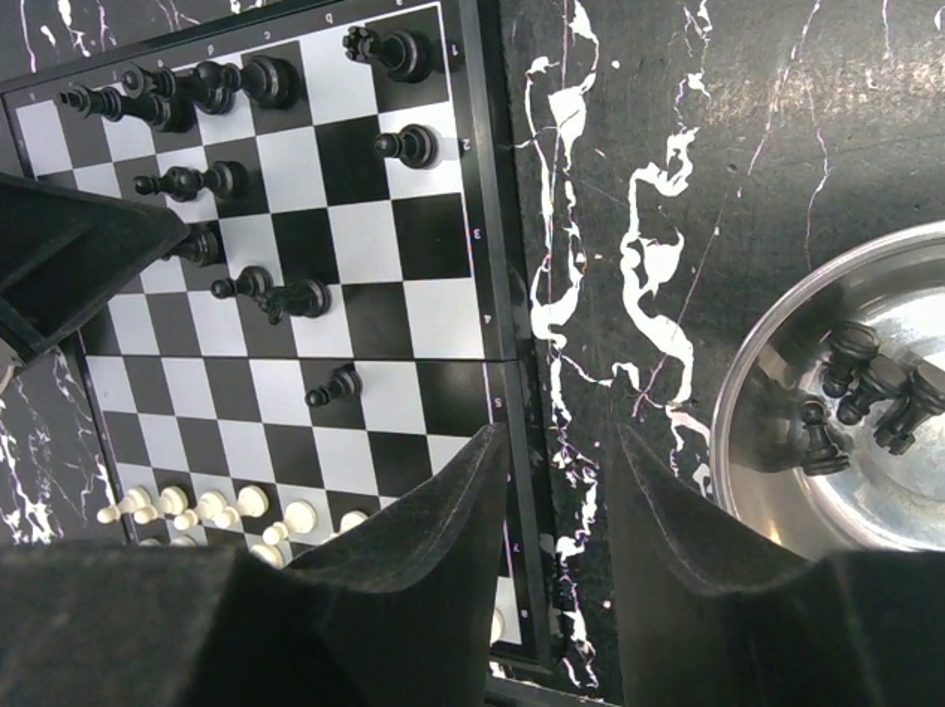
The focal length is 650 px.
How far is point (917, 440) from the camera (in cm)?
20.9
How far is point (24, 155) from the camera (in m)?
0.328
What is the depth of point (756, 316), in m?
0.222
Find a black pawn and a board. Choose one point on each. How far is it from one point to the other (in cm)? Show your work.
Black pawn: pixel (884, 379), depth ~ 19.9 cm
Board: pixel (400, 233), depth ~ 25.0 cm
Offset across the image ~ 17.1 cm
Depth offset = 25.0 - 19.9 = 5.1 cm
Total distance = sqrt(offset across the image**2 + depth offset**2) = sqrt(17.1**2 + 5.1**2) = 17.8 cm
